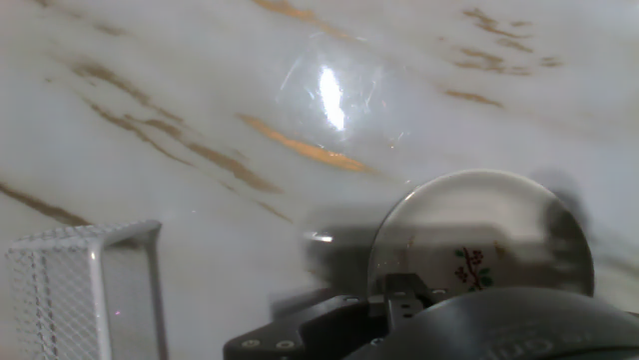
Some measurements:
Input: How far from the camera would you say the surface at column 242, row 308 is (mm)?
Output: 230 millimeters
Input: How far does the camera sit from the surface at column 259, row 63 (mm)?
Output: 226 millimeters
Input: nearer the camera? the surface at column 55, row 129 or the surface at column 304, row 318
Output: The surface at column 304, row 318
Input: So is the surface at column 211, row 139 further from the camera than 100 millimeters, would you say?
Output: Yep
